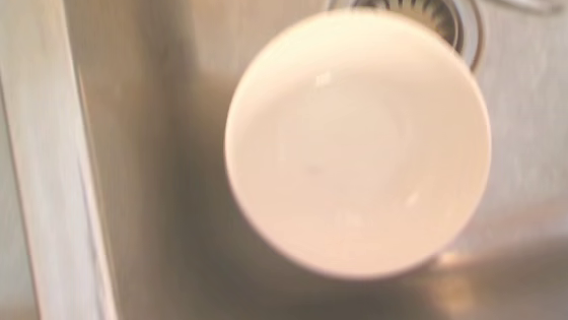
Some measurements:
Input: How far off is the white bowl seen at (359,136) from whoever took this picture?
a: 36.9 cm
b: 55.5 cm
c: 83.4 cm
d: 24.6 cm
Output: a
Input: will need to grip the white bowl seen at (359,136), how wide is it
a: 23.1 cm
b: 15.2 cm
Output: b
